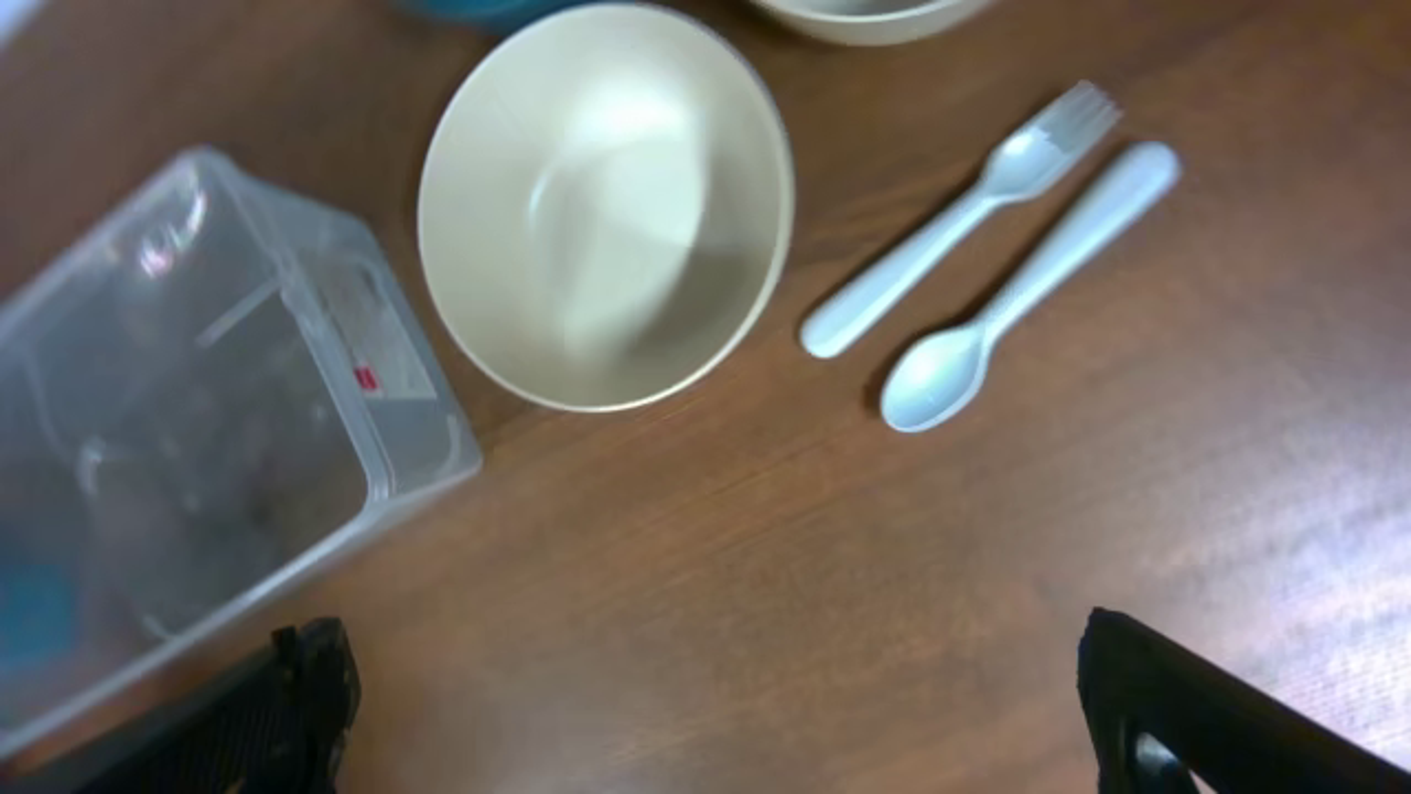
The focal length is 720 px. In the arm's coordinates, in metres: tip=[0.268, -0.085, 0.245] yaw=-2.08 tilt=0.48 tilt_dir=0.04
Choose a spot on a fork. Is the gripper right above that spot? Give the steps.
Fork: at (1046, 146)
Where the gripper would land: (843, 457)
Gap right in the image ~ 0.085 m
Gap up in the image ~ 0.138 m
Image right, in the arm's axes = (cos(yaw), sin(yaw)) = (cos(-2.08), sin(-2.08)) = (-0.487, -0.873)
Image up, in the arm's axes = (-sin(yaw), cos(yaw)) = (0.873, -0.487)
Move = gap right * image right + gap up * image up = 0.085 * (-0.487, -0.873) + 0.138 * (0.873, -0.487) = (0.079, -0.141) m
Target = tip + move = (0.268, -0.085) + (0.079, -0.141) = (0.347, -0.226) m
Distance to move = sqrt(0.079**2 + (-0.141)**2) = 0.162 m
Lined up (within 0.02 m)? 0.162 >= 0.02, so no
